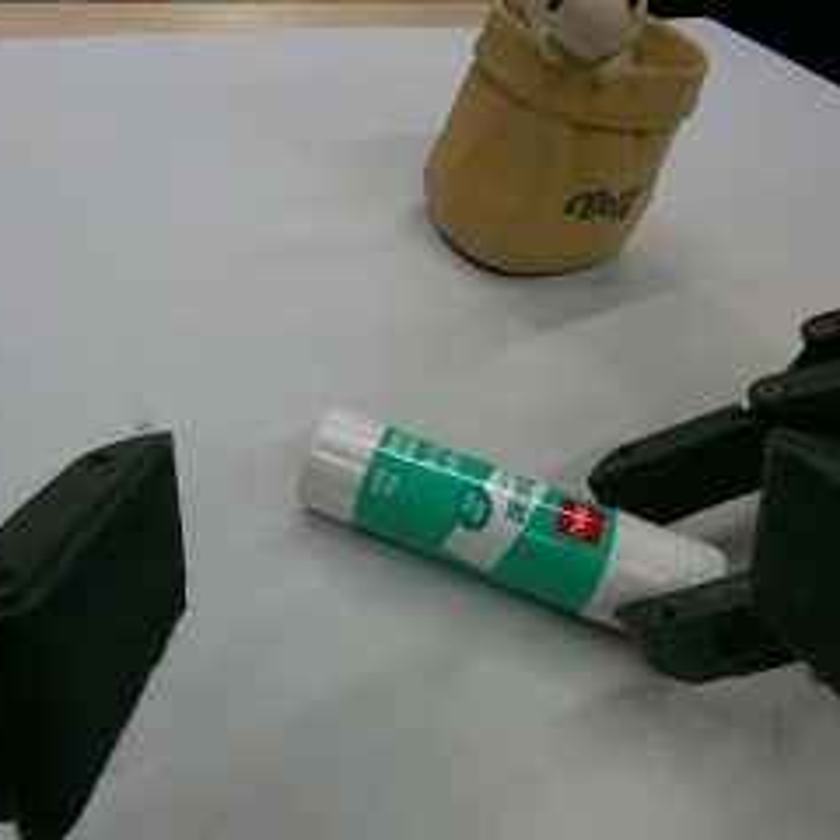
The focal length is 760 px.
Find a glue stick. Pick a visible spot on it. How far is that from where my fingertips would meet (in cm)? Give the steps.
Where the fingertips would meet: pixel (473, 470), depth ≈ 11.4 cm
Glue stick: pixel (572, 551), depth ≈ 16.6 cm
Forward = object depth - fingertip depth = 16.6 - 11.4 = 5.2 cm
Right of the fingertips ≈ 2.6 cm
Down from the fingertips ≈ 2.1 cm
Distance = sqrt(forward^2 + right^2 + down^2) = sqrt(5.2^2 + 2.6^2 + 2.1^2) = 6.2 cm
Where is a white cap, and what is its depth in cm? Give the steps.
Position in the image: (351, 432)
Edge pixels: (319, 512), (357, 414)
Size in pixels = sqrt((357 - 319)^2 + (512 - 414)^2) = 105 px
Physical size ≈ 2.4 cm
Depth = focal length * physical size / size in pixels = 760 * 2.4 / 105 = 17.4 cm
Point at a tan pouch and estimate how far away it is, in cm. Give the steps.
Position in the image: (554, 141)
Edge pixels: (459, 95), (656, 177)
Size in pixels = sqrt((656 - 459)^2 + (177 - 95)^2) = 213 px
Physical size ≈ 7.4 cm
Depth = focal length * physical size / size in pixels = 760 * 7.4 / 213 = 26.4 cm
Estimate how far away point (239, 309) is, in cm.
23.5
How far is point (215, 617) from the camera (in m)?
0.16
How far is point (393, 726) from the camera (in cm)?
15.3
